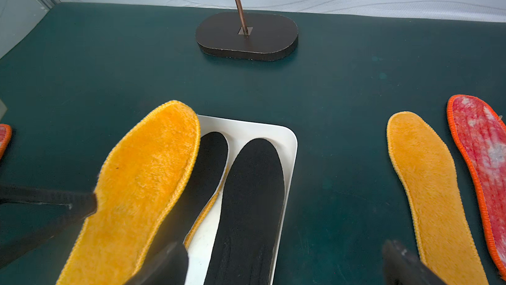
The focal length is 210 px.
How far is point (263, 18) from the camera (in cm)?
47.3
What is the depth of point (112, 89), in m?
0.41
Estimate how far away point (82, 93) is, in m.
0.41
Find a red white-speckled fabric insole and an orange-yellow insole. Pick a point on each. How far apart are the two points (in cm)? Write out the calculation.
Red white-speckled fabric insole: pixel (482, 136), depth ≈ 30.2 cm
Orange-yellow insole: pixel (422, 160), depth ≈ 29.1 cm
Gap across the image ≈ 10.1 cm
Depth gap = 30.2 - 29.1 = 1.1 cm
Total distance = √(gap across the image² + depth gap²) = √(10.1² + 1.1²) = 10.2 cm
